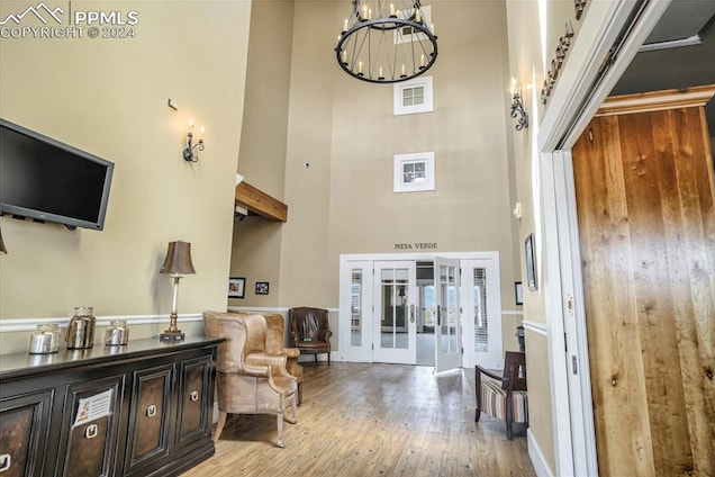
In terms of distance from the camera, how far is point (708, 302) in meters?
2.06

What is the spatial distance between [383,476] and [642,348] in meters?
1.87

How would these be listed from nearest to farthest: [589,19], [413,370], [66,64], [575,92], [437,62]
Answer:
1. [589,19]
2. [575,92]
3. [66,64]
4. [413,370]
5. [437,62]

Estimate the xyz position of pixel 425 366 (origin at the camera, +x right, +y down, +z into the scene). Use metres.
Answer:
(1.30, 2.43, 7.11)

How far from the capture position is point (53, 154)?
2184mm

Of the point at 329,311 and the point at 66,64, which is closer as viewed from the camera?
the point at 66,64

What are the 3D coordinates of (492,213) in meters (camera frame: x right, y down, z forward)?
(2.59, -0.48, 7.12)

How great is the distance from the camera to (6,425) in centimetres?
161

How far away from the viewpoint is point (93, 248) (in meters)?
2.57

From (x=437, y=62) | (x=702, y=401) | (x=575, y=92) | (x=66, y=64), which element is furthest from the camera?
(x=437, y=62)

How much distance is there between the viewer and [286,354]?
3.74 meters

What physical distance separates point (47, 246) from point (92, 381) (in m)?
0.89

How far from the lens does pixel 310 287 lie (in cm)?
755

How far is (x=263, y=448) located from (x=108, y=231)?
6.93 feet

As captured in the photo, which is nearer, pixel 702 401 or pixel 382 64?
pixel 702 401

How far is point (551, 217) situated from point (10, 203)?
3.01 meters

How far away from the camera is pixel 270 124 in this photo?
23.4 ft

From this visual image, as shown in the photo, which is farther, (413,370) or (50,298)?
(413,370)

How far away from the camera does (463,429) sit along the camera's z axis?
3.66m

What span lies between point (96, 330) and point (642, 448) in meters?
3.39

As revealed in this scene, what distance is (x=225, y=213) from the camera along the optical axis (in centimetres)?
406

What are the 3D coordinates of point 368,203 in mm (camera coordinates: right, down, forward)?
(225, -740, 7805)

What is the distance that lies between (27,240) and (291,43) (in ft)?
23.8
